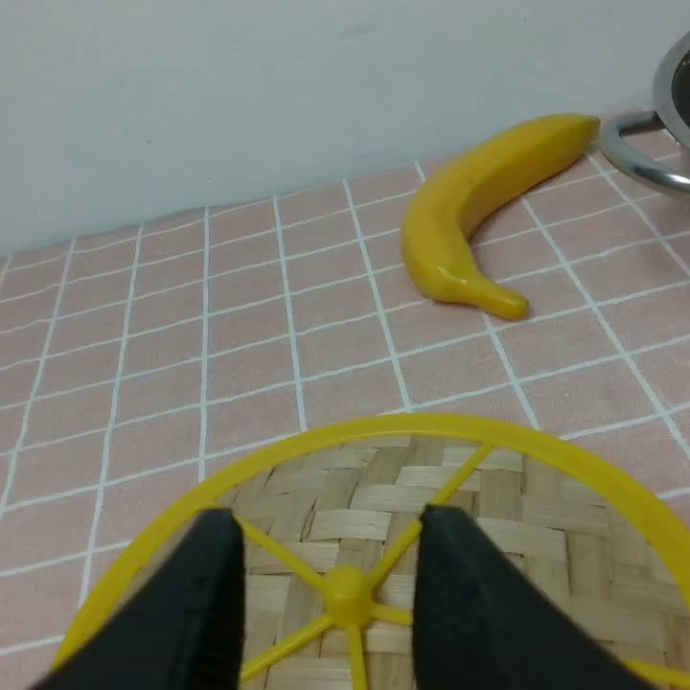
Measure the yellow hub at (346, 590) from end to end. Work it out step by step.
True span ≈ 1.8 cm
Edges: (345, 565), (349, 625)
Span in the image = √((349 − 345)² + (625 − 565)²) = 60 px
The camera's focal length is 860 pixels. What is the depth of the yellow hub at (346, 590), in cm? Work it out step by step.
Distance = focal length × true span / span in the image = 860 × 1.8 / 60 = 25.8 cm
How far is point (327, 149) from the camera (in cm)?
52.9
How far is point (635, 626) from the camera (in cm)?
23.8
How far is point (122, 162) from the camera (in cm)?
52.2
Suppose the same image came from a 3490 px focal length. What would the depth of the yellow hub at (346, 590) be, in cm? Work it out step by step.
Distance = focal length × true span / span in the image = 3490 × 1.8 / 60 = 104.7 cm
